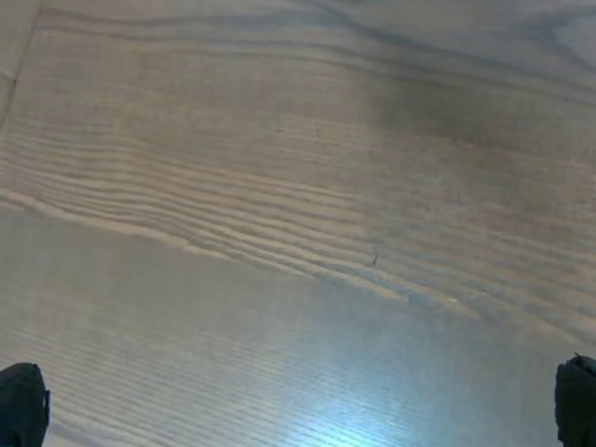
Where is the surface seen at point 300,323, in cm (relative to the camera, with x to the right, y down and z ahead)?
(0.2, 8.6, 41.5)

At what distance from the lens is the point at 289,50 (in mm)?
460

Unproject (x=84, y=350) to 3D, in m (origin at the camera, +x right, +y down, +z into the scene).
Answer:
(-0.200, 0.119, 0.459)

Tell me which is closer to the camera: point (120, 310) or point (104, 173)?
point (120, 310)

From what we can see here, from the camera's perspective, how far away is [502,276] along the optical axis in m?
0.382

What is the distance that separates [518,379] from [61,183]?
463mm

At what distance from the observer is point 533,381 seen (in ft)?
1.194

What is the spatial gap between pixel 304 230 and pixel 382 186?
7.9cm

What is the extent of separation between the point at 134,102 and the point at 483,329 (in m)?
0.394

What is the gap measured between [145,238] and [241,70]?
0.187 meters

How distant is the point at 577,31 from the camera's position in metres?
0.399

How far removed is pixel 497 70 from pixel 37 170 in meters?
0.463

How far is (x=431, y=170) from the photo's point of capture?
1.343 ft

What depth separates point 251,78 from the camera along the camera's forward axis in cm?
46.5

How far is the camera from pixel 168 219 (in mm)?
461

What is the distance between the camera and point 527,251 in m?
0.380

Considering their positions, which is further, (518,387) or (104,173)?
(104,173)

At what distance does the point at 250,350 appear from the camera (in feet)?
1.381

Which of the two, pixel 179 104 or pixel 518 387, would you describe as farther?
pixel 179 104

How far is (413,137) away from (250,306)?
0.207 meters

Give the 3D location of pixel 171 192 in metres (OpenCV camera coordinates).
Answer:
(-0.121, -0.030, 0.465)

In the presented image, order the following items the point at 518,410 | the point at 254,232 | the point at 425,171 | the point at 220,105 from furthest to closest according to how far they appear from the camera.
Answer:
the point at 220,105 → the point at 254,232 → the point at 425,171 → the point at 518,410

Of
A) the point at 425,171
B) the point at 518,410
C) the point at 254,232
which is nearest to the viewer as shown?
the point at 518,410
